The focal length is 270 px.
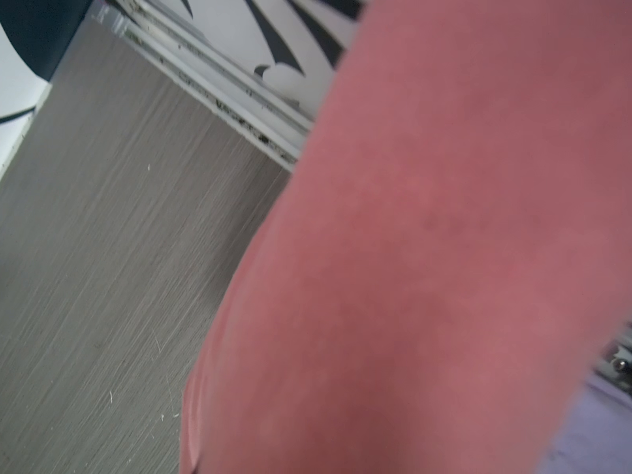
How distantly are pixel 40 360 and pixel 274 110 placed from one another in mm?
431

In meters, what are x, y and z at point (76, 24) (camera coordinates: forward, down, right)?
(0.312, -0.266, -0.320)

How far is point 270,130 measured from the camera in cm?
28.7

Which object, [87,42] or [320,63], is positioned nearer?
[320,63]

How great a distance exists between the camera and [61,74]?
316mm

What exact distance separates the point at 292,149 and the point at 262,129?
0.135 ft

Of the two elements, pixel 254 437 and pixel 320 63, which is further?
pixel 320 63

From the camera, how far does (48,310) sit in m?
0.306

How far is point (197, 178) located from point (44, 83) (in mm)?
273

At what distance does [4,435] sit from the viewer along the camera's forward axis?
0.307 metres

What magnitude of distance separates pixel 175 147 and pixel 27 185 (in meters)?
0.238

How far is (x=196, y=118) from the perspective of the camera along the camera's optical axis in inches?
11.63

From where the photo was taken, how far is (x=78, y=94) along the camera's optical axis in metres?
0.312

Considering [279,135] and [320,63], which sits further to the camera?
[279,135]

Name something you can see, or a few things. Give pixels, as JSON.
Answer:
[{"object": "salmon-pink t-shirt", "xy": [447, 246]}]

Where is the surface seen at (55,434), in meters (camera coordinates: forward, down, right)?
(0.299, 0.243, -0.341)

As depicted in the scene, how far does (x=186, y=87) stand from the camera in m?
0.298

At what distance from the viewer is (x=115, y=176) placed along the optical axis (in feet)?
0.994
